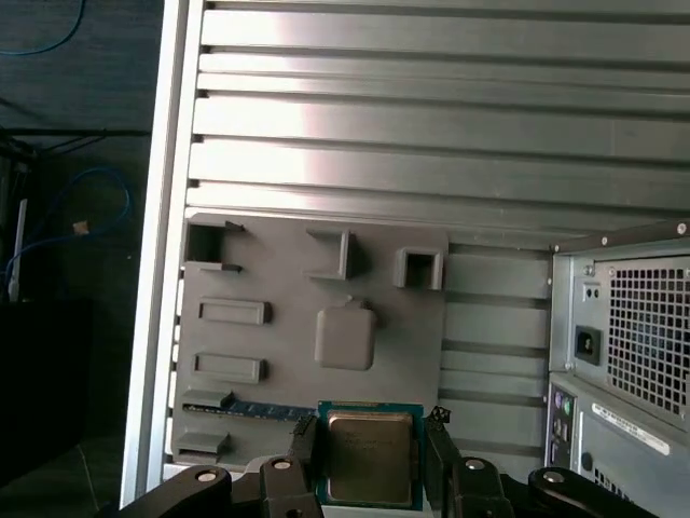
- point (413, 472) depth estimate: 0.145m
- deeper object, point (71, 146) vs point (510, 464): Point (71, 146)
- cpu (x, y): (373, 458)
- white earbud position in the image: Not in the image
